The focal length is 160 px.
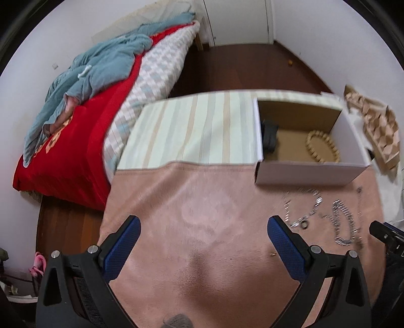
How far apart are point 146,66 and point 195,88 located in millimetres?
703

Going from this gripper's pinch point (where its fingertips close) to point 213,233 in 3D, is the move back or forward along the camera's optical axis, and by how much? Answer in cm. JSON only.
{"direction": "forward", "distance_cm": 7.8}

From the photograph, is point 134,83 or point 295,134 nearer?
point 295,134

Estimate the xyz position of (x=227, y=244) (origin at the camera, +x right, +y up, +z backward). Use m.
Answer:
(0.034, -0.102, -0.196)

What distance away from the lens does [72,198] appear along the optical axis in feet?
1.57

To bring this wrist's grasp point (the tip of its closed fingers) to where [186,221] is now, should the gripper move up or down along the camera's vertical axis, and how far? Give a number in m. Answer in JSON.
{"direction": "down", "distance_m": 0.040}

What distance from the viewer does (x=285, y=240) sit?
0.08m

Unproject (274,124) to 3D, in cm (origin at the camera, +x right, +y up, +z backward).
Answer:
(11.1, 7.1, -21.3)

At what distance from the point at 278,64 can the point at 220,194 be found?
5.407 feet

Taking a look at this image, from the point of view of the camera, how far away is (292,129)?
25.6cm

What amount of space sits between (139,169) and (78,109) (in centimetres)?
47.6

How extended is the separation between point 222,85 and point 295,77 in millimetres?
701

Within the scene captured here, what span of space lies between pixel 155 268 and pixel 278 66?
174.7 cm

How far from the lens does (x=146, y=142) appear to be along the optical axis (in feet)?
1.05

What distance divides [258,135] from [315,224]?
0.16 meters

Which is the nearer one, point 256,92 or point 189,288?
point 189,288

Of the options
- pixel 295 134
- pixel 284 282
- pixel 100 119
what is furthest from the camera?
pixel 100 119

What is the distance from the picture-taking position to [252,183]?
0.758ft

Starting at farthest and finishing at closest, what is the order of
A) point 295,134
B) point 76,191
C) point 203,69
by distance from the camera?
1. point 203,69
2. point 76,191
3. point 295,134

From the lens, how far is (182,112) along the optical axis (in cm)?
34.5

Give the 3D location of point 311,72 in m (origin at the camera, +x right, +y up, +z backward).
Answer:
(1.016, 0.931, -0.960)

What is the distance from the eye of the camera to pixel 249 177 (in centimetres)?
23.6

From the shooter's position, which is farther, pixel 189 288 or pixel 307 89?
pixel 307 89

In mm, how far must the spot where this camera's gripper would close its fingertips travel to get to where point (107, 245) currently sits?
83

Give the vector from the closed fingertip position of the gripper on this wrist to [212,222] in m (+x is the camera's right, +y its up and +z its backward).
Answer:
(0.014, -0.040, -0.086)

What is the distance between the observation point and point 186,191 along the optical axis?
0.807ft

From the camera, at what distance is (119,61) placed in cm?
44.1
